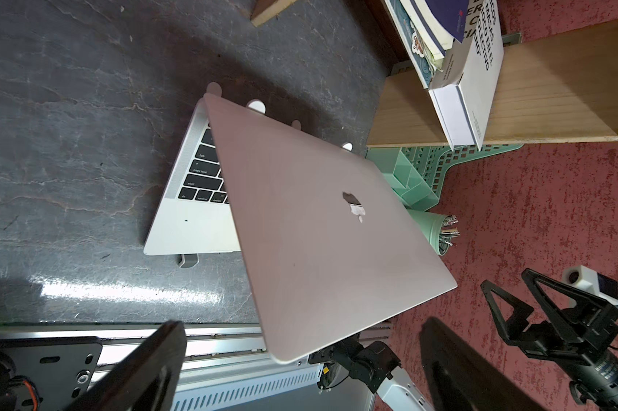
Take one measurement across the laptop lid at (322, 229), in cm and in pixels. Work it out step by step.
Real size ≈ 20.5 cm
Edges: (272, 120), (367, 327)
Size in the image = √((367 − 272)² + (327 − 120)²) = 228 px
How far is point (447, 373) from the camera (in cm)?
7.8
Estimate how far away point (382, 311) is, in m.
0.186
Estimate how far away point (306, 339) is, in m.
0.131
